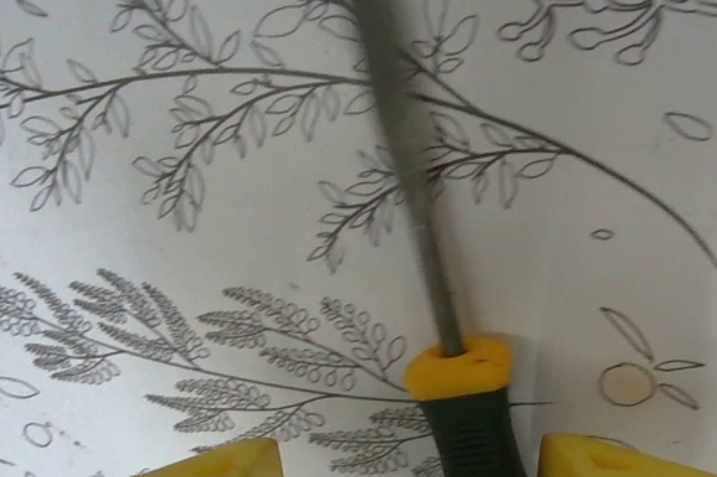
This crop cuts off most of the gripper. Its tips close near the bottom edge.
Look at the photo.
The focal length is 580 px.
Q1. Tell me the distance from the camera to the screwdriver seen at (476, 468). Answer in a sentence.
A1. The z-distance from the camera to the screwdriver seen at (476, 468) is 93 millimeters.

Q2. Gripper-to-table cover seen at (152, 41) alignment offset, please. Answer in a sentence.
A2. For the TCP to aim directly at the table cover seen at (152, 41), the required in-plane correction is 42 millimeters left and 63 millimeters up.

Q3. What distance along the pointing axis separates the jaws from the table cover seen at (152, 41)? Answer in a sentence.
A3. Counting only the direction the gripper points, the table cover seen at (152, 41) is ahead of the jaw tips by 30 millimeters.

